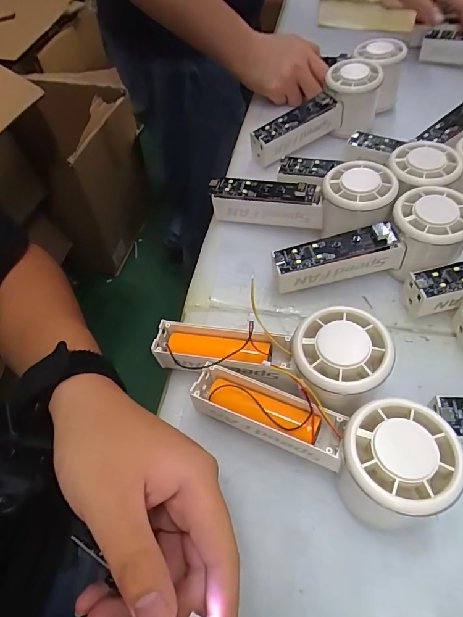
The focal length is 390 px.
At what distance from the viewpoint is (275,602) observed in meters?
0.211

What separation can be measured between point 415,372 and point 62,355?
0.242 meters

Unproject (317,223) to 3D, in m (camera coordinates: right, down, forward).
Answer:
(0.075, -0.075, 0.341)

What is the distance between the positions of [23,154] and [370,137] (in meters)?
0.779

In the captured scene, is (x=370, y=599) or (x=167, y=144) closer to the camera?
(x=370, y=599)

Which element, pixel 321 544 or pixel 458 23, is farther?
pixel 458 23

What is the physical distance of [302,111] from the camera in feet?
1.322

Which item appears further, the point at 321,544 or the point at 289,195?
the point at 289,195

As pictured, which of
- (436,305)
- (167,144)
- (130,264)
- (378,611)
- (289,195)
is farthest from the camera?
(130,264)

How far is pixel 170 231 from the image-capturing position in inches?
48.98

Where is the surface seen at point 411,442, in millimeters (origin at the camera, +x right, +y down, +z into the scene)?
(92, 68, 199)

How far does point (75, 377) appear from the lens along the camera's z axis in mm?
226

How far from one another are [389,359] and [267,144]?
0.866 ft

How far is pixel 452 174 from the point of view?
0.313 metres

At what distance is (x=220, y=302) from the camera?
1.068 feet

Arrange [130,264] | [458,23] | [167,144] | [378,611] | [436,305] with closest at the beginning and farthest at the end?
[378,611] → [436,305] → [458,23] → [167,144] → [130,264]

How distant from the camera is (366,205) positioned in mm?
297

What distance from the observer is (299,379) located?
22.8 cm

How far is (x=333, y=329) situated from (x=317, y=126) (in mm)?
273

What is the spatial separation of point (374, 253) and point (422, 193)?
0.202 ft

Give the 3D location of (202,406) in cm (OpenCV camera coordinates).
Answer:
(-1.9, 6.3, 24.8)

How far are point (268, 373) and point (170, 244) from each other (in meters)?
1.047

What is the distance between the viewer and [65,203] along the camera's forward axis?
0.973 m
